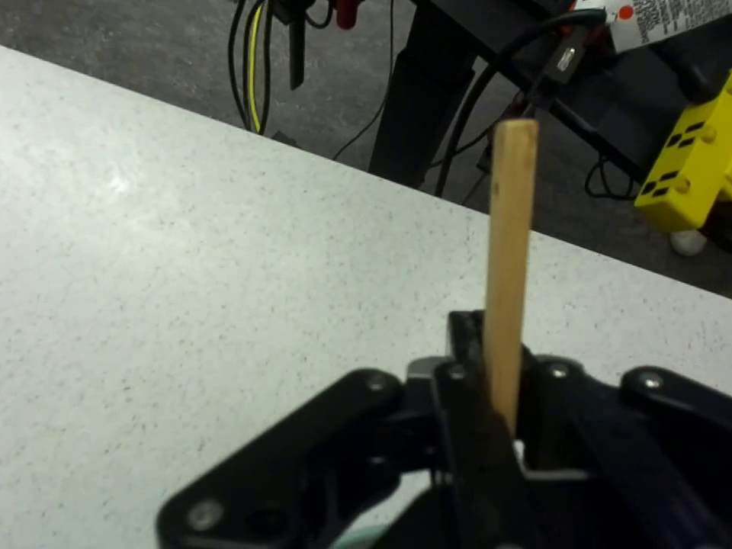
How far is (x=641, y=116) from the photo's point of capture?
0.396 m

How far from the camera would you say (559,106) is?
0.396 m

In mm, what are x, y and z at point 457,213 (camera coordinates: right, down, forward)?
(55, -37, 333)

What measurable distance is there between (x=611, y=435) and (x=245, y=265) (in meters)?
0.242

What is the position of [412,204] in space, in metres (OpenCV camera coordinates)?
(0.028, -0.041, 0.331)

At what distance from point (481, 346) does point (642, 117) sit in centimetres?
33.4

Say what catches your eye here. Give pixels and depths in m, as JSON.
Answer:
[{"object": "handle", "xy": [510, 252], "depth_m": 0.116}]

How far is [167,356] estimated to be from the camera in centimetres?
29.5

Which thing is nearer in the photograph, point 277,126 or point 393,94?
point 393,94

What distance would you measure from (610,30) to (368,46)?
107.0 cm

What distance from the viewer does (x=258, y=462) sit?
0.097m

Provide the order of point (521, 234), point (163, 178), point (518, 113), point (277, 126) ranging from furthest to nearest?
1. point (277, 126)
2. point (518, 113)
3. point (163, 178)
4. point (521, 234)

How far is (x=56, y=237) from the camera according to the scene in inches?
11.92

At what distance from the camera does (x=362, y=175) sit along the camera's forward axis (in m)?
0.333

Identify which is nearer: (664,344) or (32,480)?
(32,480)

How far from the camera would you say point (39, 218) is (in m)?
0.304

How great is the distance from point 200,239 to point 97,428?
111 mm

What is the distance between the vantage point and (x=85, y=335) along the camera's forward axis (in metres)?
0.293
